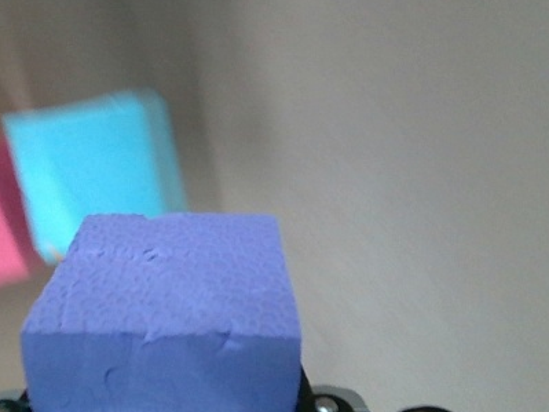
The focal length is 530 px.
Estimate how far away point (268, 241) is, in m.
0.139
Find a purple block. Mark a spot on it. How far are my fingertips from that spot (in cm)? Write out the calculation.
Where the fingertips would meet: pixel (177, 353), depth ≈ 16.4 cm
Purple block: pixel (161, 335), depth ≈ 10.2 cm
Forward = object depth − fingertip depth = 10.2 − 16.4 = -6.2 cm
Right of the fingertips ≈ 0.1 cm
Down from the fingertips ≈ -2.6 cm
Total distance = √(forward² + right² + down²) = √((-6.2)² + 0.1² + (-2.6)²) = 6.7 cm
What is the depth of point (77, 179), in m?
0.219
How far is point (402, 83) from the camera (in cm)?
26.2
